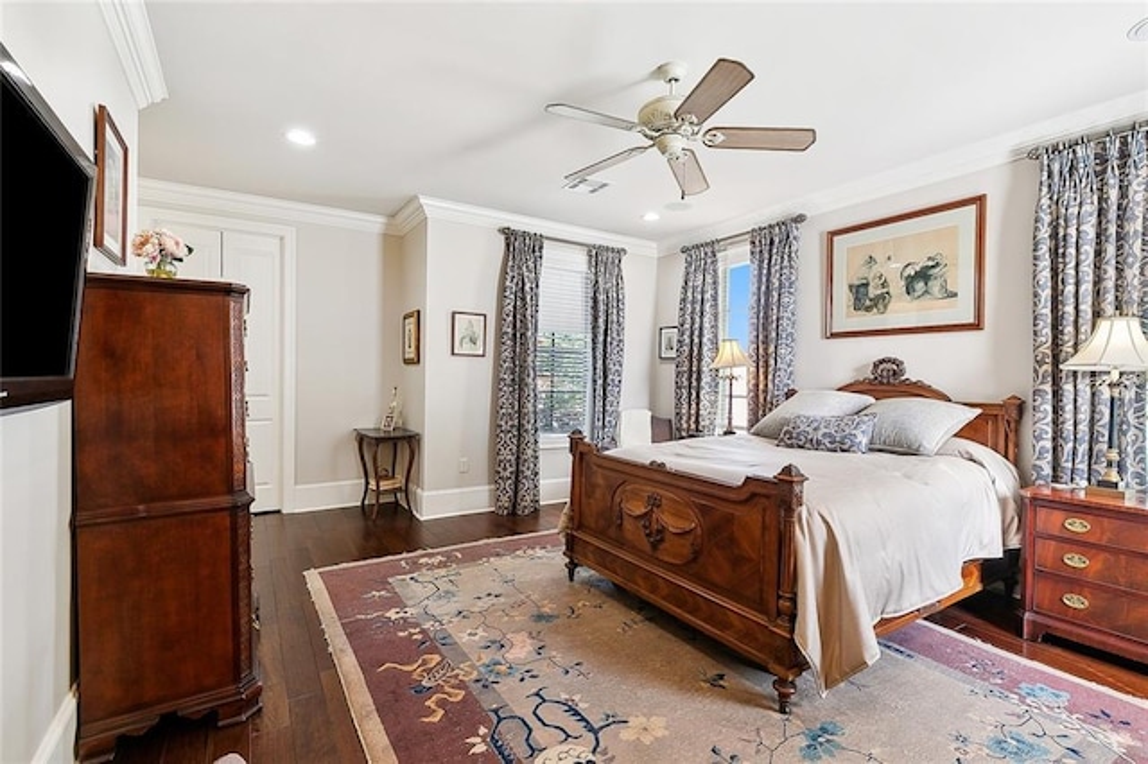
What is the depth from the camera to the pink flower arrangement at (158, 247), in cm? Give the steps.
Edges: (132, 254), (194, 249)
Actual span across the line of sight ≈ 24.0 cm
Span in pixels = √((194 − 132)² + (254 − 249)²) = 62 px
Focal length ≈ 540 px
Depth = focal length × actual span / span in pixels = 540 × 24.0 / 62 = 209.0 cm
